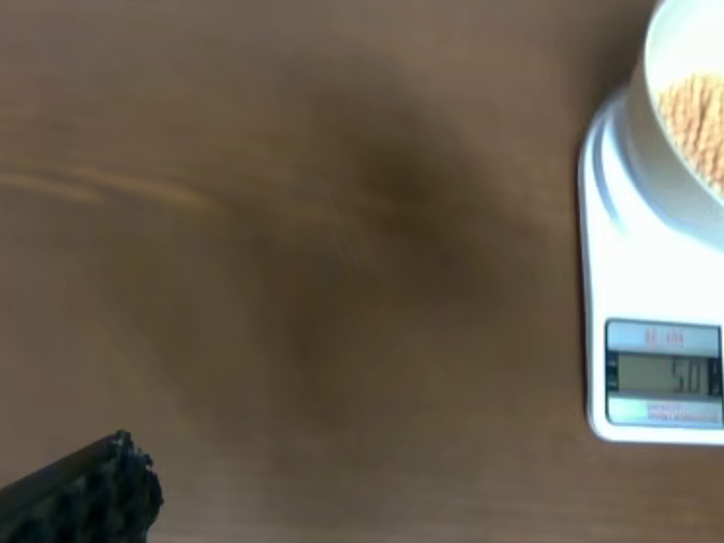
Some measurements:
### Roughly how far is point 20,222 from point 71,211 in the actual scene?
~2.4 cm

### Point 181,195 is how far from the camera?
~35.4 cm

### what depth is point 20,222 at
~34.5 cm

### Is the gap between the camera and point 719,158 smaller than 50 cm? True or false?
true

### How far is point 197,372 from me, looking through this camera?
~32.1 cm

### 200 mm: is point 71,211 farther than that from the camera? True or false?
true

